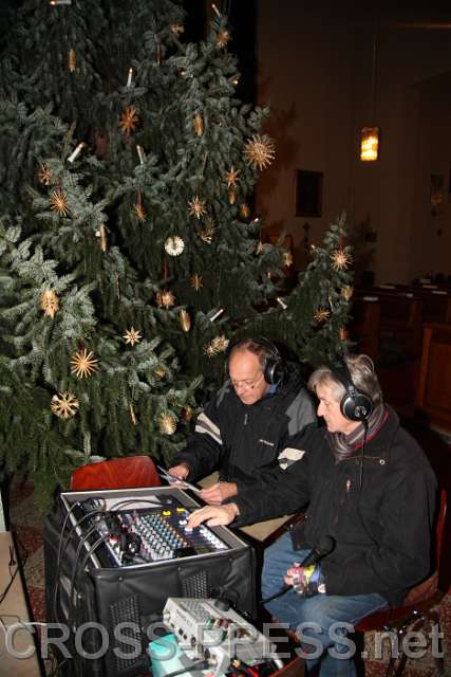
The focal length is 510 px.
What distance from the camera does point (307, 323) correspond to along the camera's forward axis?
3693mm

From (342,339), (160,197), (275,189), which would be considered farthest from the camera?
(275,189)

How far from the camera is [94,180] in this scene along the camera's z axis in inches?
121

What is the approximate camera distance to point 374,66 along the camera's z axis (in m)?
11.5

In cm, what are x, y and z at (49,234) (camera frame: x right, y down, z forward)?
(-89, -53, 258)

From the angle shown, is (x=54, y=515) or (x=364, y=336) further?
(x=364, y=336)

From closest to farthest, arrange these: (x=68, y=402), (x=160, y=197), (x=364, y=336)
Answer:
1. (x=68, y=402)
2. (x=160, y=197)
3. (x=364, y=336)

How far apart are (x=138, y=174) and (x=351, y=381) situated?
1.89 metres

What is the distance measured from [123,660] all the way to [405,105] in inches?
506

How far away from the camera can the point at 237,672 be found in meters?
1.19

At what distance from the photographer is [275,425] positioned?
2.42m

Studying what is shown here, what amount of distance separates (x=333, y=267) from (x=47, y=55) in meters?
2.26

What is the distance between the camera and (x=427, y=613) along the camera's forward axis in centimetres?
196

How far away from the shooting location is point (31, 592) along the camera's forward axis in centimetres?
275

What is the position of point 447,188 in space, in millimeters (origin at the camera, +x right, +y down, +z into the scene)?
(5606, -3777, 12844)

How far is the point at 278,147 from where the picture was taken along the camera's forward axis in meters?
10.4

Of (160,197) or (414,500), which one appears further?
(160,197)

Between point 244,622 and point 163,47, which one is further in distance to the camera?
point 163,47

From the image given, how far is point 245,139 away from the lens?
3676mm

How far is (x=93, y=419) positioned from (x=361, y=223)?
11090 mm

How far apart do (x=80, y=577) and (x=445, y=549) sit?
2602 mm

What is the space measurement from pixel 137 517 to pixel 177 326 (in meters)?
1.81

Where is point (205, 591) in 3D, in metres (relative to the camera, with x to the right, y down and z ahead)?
(-0.06, 0.71, 1.43)
